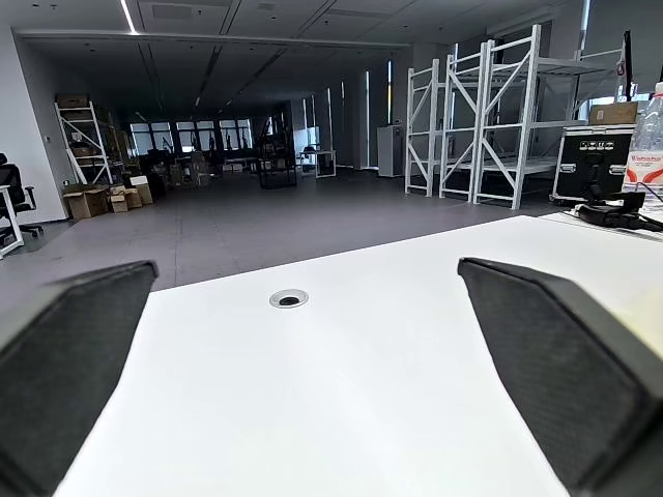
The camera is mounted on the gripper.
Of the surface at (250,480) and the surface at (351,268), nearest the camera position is the surface at (250,480).
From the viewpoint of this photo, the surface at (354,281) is 51.3 cm away.
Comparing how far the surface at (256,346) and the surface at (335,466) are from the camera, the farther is the surface at (256,346).
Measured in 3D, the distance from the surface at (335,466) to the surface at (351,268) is 36.8 cm.
